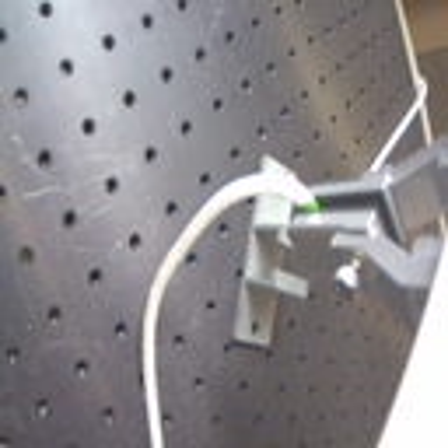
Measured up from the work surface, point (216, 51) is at 0.0 cm.
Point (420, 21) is 3.5 cm above the work surface.
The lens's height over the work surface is 17.6 cm.
